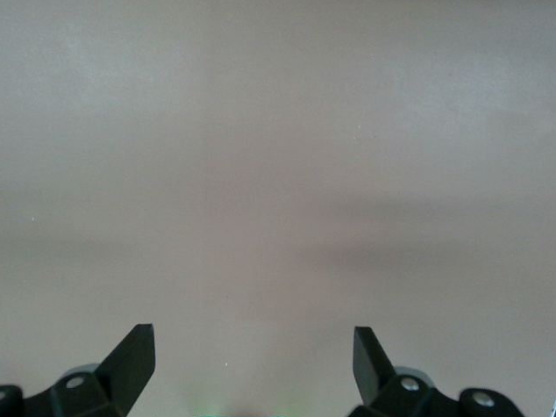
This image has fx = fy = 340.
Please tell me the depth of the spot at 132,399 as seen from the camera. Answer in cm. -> Maybe 12.7 cm.
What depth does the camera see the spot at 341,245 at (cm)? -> 58.8 cm, roughly.
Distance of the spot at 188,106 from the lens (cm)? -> Its depth is about 52.4 cm.
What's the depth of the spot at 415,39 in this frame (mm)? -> Depth: 517 mm.
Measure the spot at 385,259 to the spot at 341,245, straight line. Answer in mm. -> Roughly 84 mm.
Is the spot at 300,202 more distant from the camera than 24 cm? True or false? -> True
